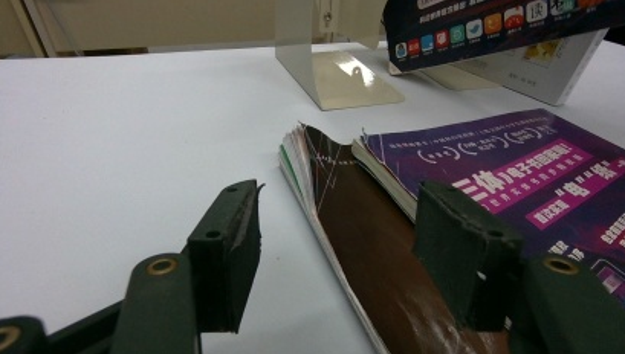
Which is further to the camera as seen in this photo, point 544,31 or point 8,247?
point 544,31

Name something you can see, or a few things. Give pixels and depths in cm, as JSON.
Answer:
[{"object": "purple magazine", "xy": [509, 180], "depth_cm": 19.0}, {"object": "beige metal bookend", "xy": [335, 75], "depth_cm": 32.9}]

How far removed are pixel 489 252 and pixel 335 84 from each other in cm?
26.3

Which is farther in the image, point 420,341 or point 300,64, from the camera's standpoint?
point 300,64

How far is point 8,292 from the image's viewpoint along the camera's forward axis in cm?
13.0

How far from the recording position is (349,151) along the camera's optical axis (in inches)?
8.27

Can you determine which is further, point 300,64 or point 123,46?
point 123,46

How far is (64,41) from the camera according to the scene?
1230 millimetres

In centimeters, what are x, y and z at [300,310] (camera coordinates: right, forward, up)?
(-0.5, 13.2, -5.4)

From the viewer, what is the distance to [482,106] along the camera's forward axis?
0.298m

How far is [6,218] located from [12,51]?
1462 millimetres

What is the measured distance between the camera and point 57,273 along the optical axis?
0.137m

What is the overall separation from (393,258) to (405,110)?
0.167 meters

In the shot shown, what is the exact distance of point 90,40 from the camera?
125.6 cm

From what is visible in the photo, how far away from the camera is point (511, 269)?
68mm

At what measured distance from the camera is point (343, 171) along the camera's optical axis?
0.637ft

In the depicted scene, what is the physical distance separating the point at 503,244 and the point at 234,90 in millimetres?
262

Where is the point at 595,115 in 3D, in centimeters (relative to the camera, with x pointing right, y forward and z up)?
(25.5, 29.7, 5.6)
